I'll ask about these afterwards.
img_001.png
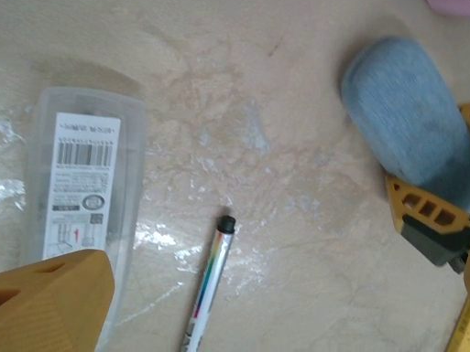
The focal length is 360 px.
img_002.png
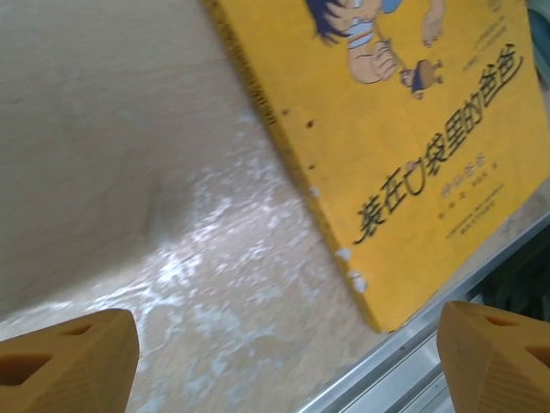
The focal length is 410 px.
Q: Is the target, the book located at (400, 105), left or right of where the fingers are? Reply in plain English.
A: Right, as far as I can tell.
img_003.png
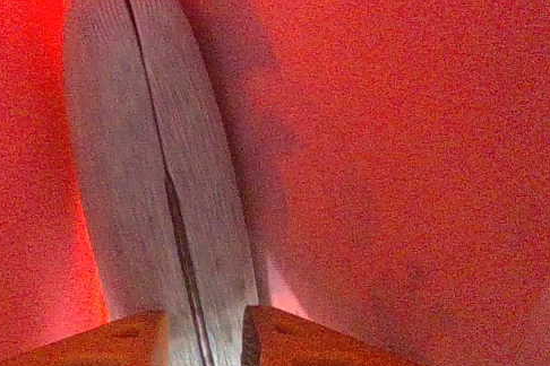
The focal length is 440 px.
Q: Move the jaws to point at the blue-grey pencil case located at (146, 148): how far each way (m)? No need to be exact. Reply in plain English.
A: Move 0.01m left and 0.04m up.
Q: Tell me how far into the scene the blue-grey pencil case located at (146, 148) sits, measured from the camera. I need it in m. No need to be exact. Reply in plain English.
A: Roughly 0.08m from the viewpoint.
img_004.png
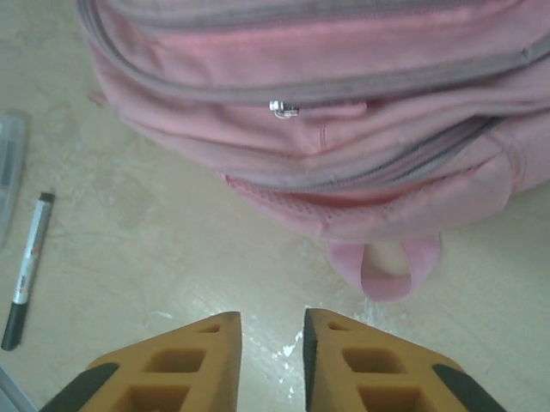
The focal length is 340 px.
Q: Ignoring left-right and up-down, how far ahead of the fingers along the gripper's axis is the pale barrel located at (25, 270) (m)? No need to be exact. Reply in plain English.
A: 0.17m.
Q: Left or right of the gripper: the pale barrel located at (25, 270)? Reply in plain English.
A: From what I can see, left.
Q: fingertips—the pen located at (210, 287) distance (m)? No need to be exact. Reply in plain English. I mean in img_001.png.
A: roughly 0.14m
